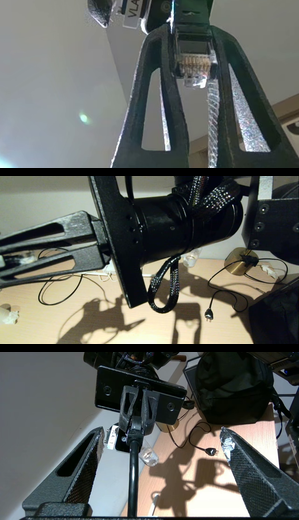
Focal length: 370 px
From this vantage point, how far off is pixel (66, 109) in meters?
Approx. 2.0 m

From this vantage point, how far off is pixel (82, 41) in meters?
Approx. 2.2 m

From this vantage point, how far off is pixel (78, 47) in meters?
Approx. 2.2 m

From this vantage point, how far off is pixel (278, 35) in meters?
Approx. 1.6 m

